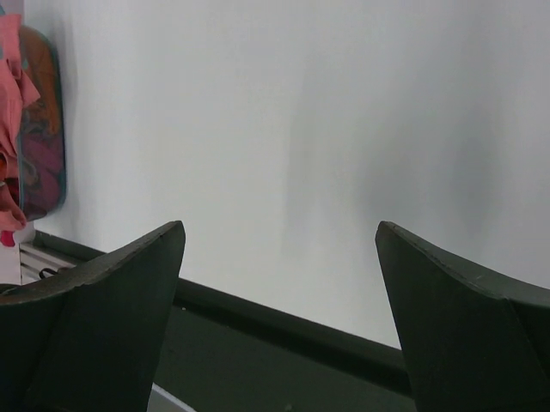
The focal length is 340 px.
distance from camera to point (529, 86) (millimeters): 208
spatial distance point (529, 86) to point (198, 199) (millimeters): 299
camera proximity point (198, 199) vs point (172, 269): point (172, 269)
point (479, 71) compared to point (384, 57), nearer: point (479, 71)
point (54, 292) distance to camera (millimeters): 72
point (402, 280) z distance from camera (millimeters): 122
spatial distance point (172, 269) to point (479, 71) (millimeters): 228
